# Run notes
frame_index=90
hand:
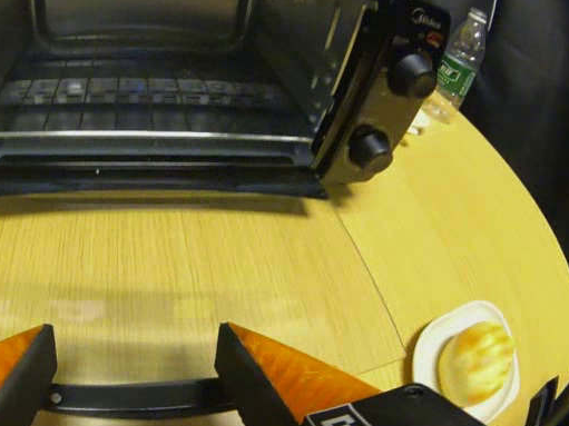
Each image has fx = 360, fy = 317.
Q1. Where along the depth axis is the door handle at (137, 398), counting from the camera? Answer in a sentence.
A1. I'd estimate 11.9 centimetres.

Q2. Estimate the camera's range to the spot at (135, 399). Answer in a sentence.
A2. Its depth is about 11.8 centimetres.

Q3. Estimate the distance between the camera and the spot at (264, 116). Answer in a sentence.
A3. It's about 25.7 centimetres away.

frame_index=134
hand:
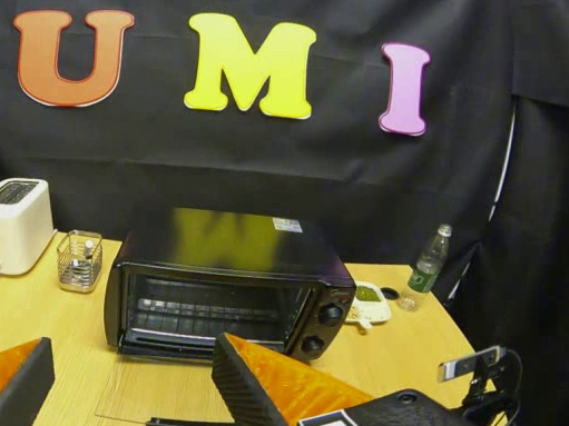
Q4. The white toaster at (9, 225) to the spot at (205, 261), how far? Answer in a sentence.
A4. I get 35.9 centimetres.

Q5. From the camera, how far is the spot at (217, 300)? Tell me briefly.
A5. Approximately 53.6 centimetres.

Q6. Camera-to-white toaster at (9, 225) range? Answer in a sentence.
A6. It's roughly 46.2 centimetres from the lens.

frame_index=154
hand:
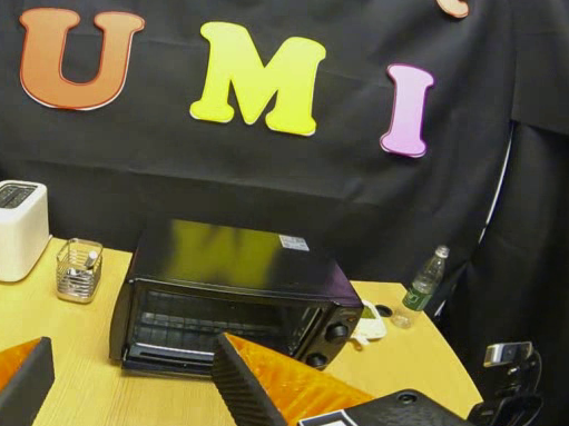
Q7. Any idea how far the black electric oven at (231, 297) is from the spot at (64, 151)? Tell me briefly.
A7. Roughly 59.1 centimetres in a straight line.

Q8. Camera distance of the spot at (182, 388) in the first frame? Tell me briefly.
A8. Looks like 13.0 centimetres.

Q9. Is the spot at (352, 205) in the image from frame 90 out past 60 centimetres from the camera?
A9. nope

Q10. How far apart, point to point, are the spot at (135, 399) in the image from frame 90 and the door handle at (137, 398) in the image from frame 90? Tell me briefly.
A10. roughly 0.1 centimetres

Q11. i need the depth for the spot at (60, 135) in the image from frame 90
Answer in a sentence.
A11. Its depth is about 17.8 centimetres.

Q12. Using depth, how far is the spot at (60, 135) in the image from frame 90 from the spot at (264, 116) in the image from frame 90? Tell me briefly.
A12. Approximately 14.6 centimetres.

